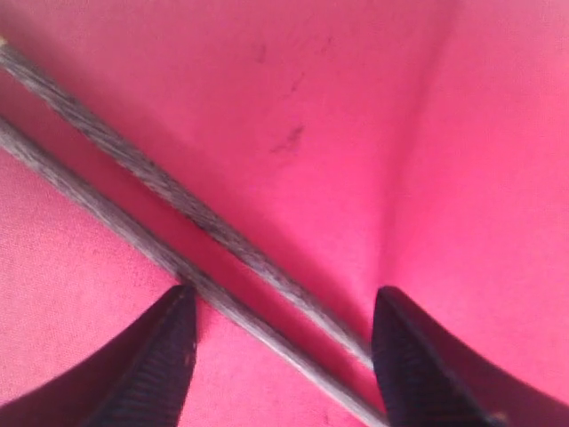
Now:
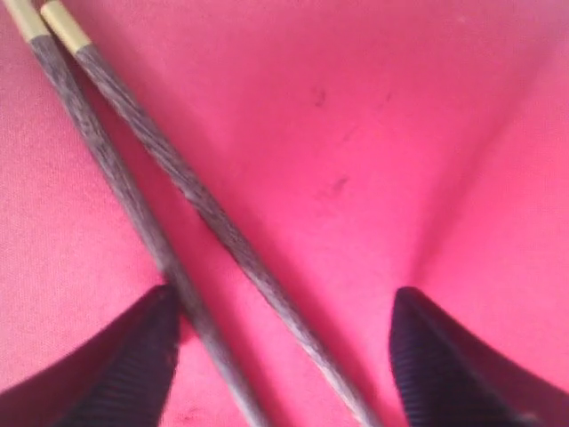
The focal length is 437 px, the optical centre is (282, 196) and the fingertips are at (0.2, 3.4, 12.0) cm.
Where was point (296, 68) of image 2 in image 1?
[234, 29]
